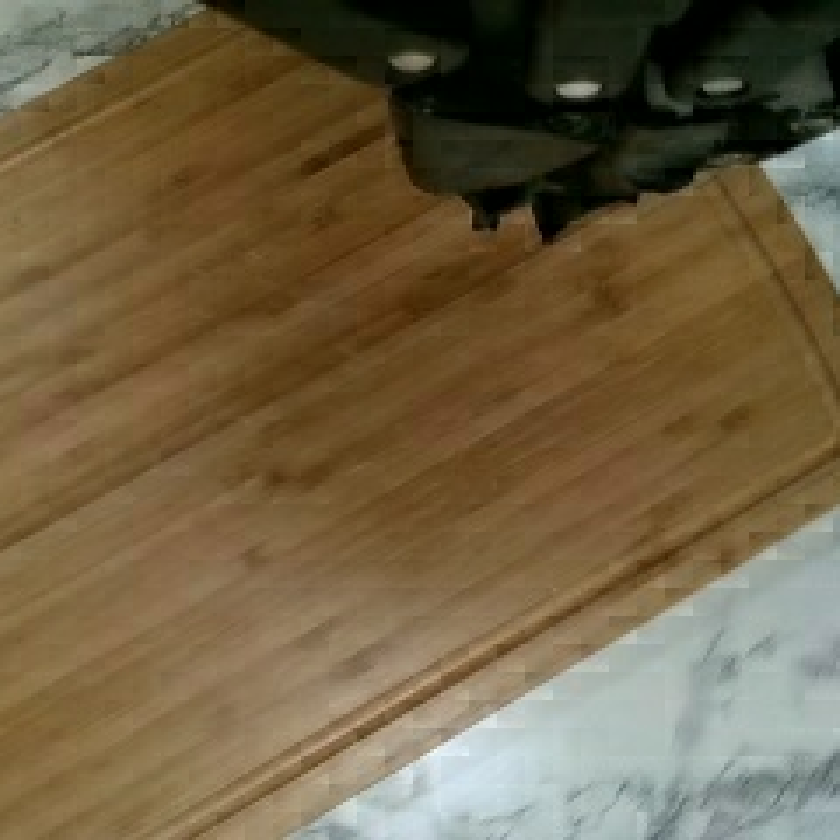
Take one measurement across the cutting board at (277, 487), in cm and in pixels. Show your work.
Physical size ≈ 29.4 cm
Opposite edges: (68, 84), (417, 755)
Apparent size = √((417 − 68)² + (755 − 84)²) = 756 px
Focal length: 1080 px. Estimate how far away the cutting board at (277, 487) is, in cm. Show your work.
Depth = focal length × physical size ÷ apparent size = 1080 × 29.4 ÷ 756 = 42.0 cm
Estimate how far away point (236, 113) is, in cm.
43.4
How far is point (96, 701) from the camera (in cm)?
38.1
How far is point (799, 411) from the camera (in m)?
0.396
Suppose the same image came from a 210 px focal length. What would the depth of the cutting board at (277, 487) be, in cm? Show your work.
Depth = focal length × physical size ÷ apparent size = 210 × 29.4 ÷ 756 = 8.2 cm
